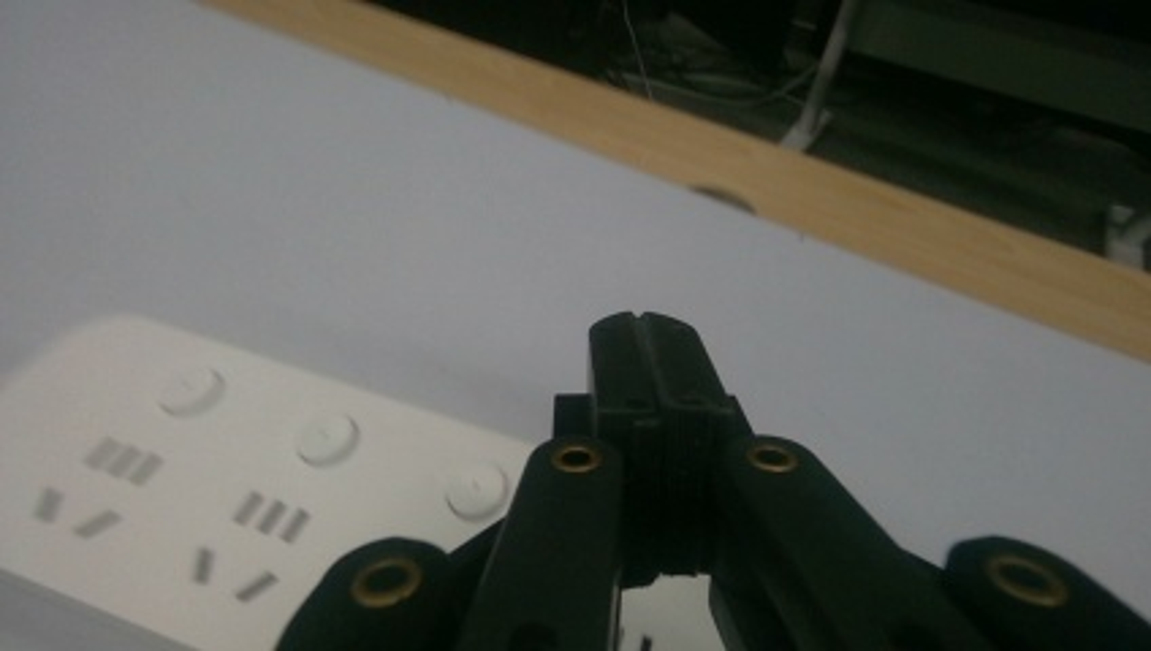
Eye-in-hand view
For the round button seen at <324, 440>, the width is 1.4 centimetres.
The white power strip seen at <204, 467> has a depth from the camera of 13.0 centimetres.
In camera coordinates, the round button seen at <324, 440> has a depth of 13.6 centimetres.
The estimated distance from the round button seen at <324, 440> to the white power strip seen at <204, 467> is 2.5 centimetres.
